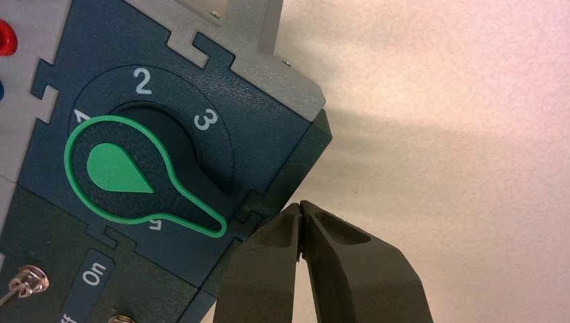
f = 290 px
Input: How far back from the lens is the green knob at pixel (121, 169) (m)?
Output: I'd estimate 0.111 metres.
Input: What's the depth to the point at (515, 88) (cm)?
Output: The camera is 18.3 centimetres from the point at (515, 88).
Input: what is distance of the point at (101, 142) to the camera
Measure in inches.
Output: Around 4.3 inches.
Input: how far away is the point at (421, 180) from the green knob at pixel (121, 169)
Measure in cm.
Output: It comes to 19.0 centimetres.
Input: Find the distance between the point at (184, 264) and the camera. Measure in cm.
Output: I'd estimate 14.5 centimetres.
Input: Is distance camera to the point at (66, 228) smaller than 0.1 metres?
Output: No.
